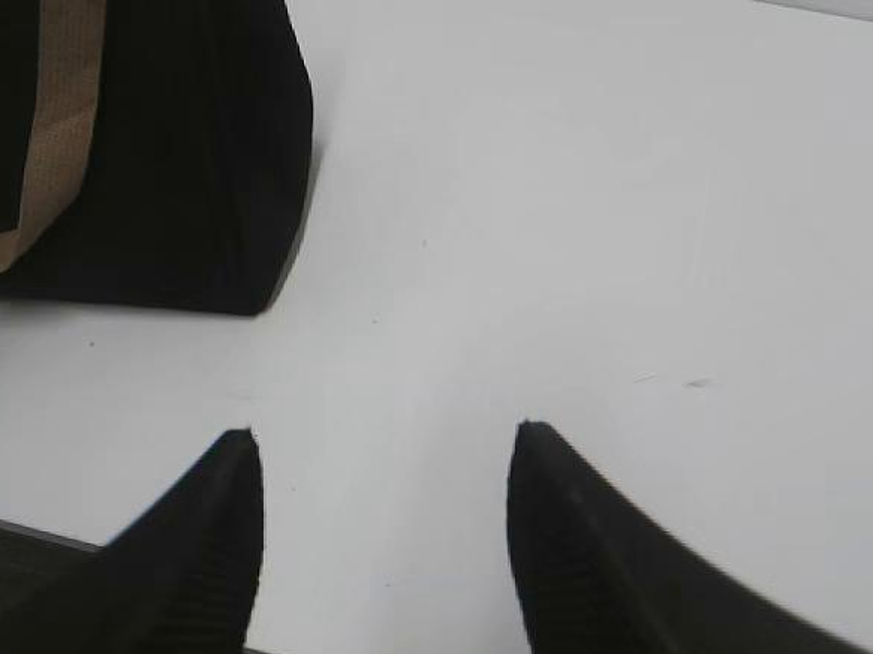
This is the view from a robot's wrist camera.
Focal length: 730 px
[request] The bag at pixel (129, 135): left or right of the hand?
[reply] left
[request] How far does the hand need to go straight ahead to be even with the bag at pixel (129, 135)? (in cm)
[reply] about 23.5cm
